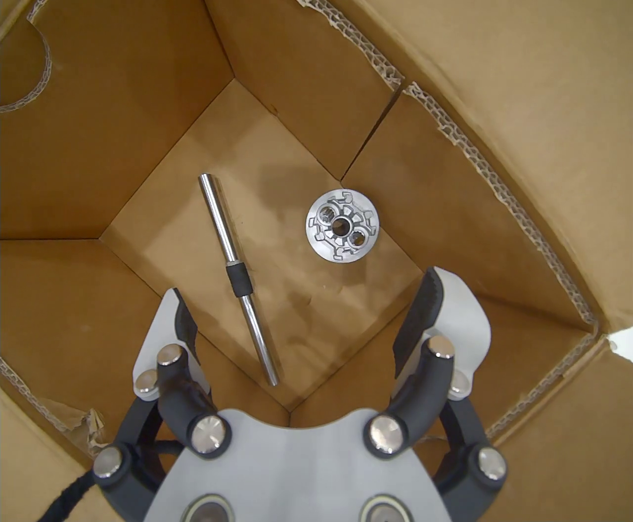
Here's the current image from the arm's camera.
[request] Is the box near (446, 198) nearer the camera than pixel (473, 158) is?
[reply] No.
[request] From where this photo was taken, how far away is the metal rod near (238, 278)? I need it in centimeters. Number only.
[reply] 24.1
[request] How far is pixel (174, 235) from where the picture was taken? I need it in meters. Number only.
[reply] 0.249
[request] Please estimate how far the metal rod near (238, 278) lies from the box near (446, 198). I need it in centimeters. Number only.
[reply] 19.2
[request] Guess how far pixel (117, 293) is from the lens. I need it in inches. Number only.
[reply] 8.5
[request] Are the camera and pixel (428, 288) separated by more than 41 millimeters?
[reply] Yes.
